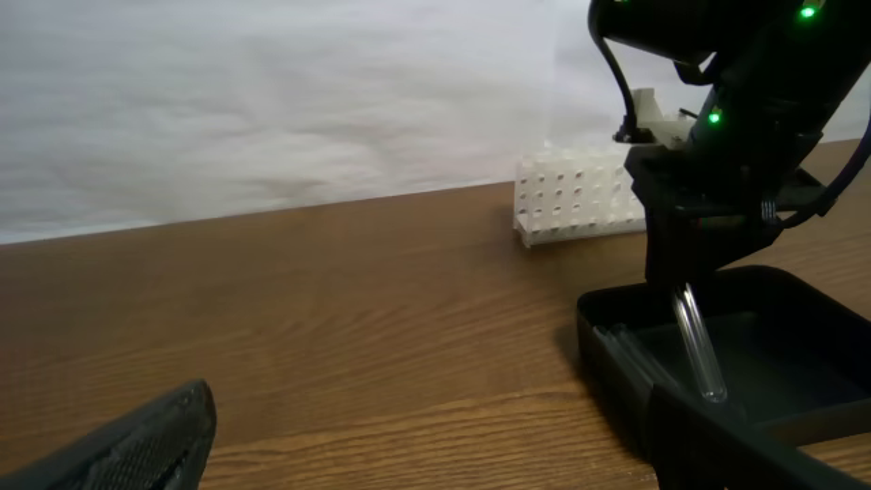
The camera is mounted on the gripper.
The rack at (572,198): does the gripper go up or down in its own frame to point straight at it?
Down
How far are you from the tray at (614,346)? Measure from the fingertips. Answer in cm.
Roughly 23.8 cm
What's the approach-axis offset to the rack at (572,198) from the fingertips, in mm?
Roughly 383 mm
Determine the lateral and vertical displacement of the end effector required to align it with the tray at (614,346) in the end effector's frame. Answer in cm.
Right: 12.1 cm / down: 11.7 cm
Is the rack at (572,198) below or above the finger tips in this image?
Above
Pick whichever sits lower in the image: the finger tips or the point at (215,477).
The point at (215,477)
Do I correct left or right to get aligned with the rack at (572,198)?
Right
